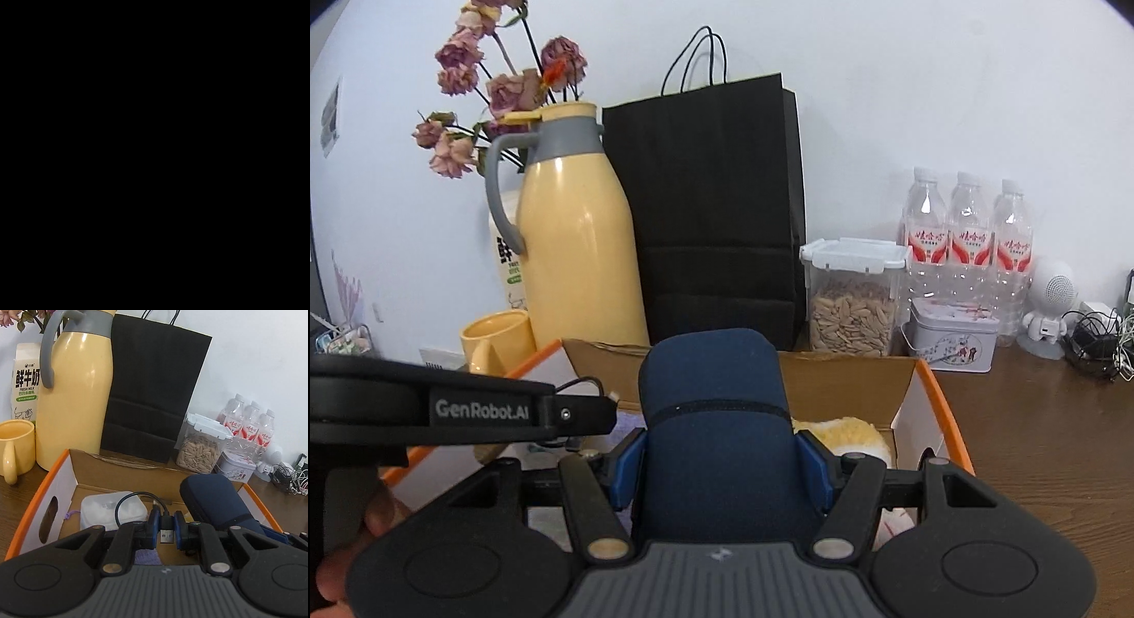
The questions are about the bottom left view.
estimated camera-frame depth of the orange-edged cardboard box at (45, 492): 18.3 cm
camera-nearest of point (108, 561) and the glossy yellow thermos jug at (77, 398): point (108, 561)
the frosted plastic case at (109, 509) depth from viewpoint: 17.4 cm
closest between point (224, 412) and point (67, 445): point (67, 445)
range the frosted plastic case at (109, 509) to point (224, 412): 46.5 cm
